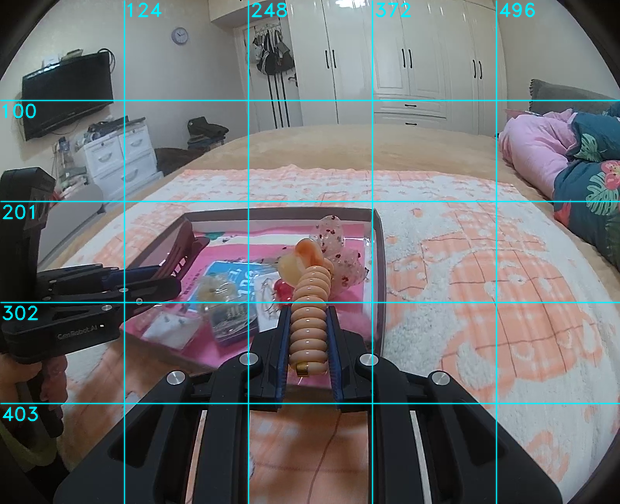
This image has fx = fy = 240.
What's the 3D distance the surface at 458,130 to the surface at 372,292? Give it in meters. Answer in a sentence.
A string stretched from the surface at 458,130 to the surface at 372,292 would measure 2.669 metres.
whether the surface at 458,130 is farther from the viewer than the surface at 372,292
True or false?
true
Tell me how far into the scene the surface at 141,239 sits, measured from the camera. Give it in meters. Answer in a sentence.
The distance between the lens and the surface at 141,239 is 0.378 metres.
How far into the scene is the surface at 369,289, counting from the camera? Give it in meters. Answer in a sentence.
The camera's distance to the surface at 369,289 comes out to 0.229 metres.
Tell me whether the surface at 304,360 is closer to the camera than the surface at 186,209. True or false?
true
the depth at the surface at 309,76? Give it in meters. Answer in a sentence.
The surface at 309,76 has a depth from the camera of 2.038 metres.
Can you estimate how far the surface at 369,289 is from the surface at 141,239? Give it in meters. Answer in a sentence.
The estimated distance from the surface at 369,289 to the surface at 141,239 is 0.416 metres.
